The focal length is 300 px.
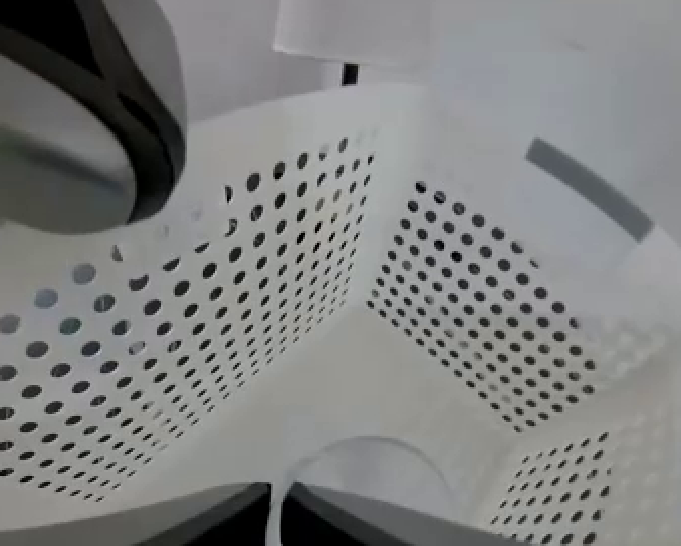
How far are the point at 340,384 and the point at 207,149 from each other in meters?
0.214

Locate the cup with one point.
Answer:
[374, 466]

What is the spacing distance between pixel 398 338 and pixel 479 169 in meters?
0.168

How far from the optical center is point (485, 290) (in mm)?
221

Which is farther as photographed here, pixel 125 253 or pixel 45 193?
pixel 125 253

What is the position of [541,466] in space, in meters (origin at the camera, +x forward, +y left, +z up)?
(0.198, -0.170, -0.145)

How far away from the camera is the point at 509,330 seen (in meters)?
0.219

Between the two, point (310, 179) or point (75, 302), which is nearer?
point (75, 302)

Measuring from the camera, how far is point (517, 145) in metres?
0.170

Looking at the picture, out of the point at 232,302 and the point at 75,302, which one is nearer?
the point at 75,302

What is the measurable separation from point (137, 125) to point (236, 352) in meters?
0.172

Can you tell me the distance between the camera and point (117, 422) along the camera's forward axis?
0.414ft

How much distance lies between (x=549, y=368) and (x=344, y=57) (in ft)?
0.960

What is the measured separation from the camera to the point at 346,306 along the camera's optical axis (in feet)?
0.977

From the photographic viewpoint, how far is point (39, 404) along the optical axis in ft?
0.269

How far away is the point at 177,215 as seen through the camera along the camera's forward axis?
0.110 metres

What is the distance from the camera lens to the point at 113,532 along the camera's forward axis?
40mm

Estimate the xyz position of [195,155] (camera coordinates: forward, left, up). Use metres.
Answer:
(0.106, 0.052, 0.046)
